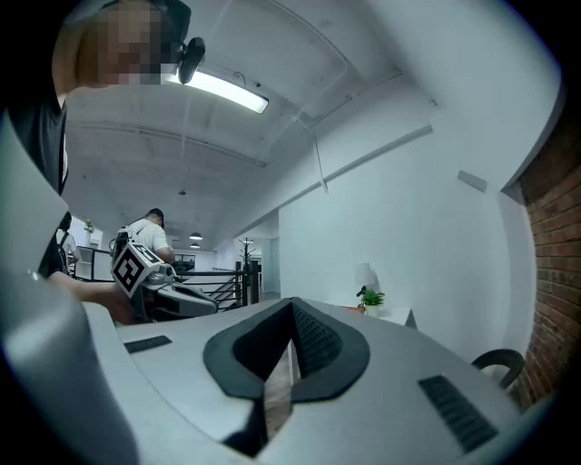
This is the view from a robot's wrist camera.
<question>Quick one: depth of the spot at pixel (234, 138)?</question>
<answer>Estimated at 225.3 centimetres.</answer>
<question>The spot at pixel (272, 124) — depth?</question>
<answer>That's 208.2 centimetres.</answer>
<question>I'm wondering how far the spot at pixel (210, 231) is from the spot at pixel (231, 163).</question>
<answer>I'd say 369.5 centimetres.</answer>
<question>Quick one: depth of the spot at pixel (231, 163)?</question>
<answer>I'd say 308.3 centimetres.</answer>
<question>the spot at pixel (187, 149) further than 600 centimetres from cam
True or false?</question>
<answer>False.</answer>
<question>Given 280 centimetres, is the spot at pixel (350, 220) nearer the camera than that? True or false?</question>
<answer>True.</answer>
